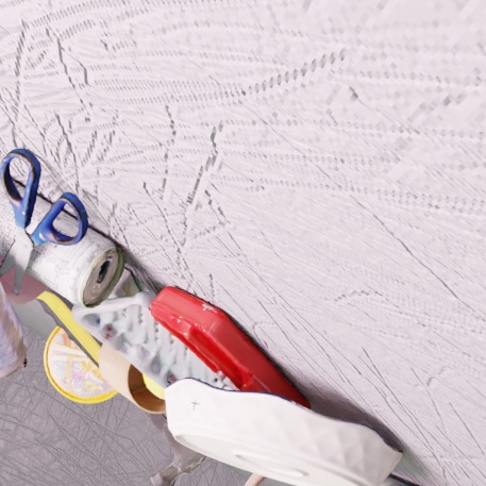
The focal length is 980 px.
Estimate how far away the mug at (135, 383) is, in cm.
111.6
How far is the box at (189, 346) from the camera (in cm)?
85.3
